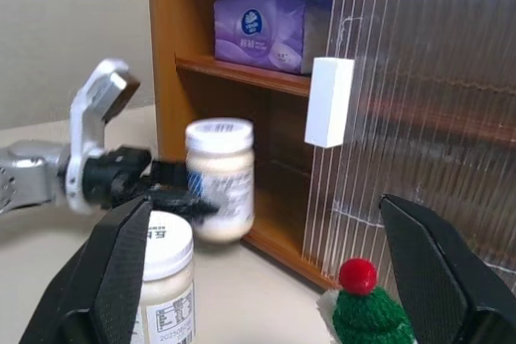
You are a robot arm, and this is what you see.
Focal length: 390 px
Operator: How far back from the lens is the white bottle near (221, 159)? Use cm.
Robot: about 31.3 cm
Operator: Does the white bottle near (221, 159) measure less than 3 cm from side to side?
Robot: nope
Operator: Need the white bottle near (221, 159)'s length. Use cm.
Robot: about 10.6 cm
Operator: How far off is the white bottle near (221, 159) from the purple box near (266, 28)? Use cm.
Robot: about 11.8 cm
